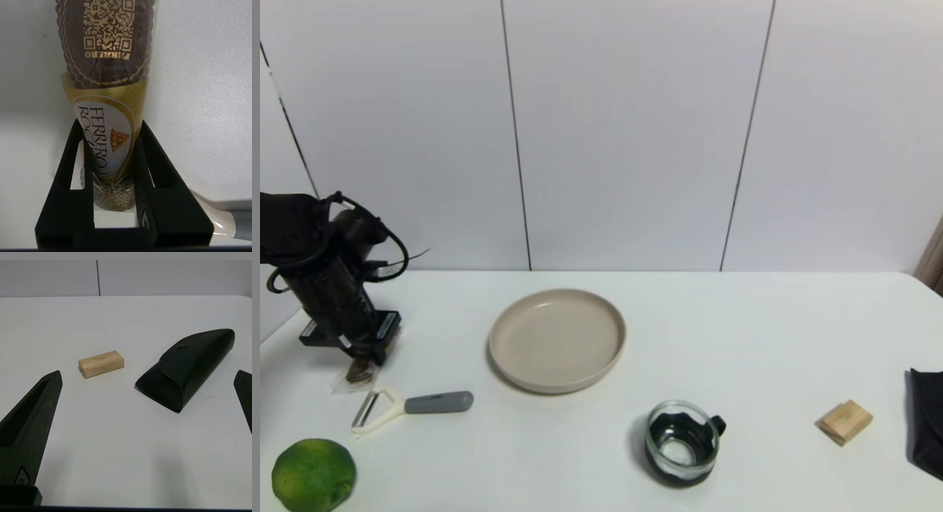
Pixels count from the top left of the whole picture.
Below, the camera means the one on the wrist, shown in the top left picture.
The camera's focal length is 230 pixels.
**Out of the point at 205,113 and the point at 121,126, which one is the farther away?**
the point at 205,113

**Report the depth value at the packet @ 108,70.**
7.6cm

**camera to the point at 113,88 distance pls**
7.8cm

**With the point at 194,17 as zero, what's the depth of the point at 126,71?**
-3.7cm

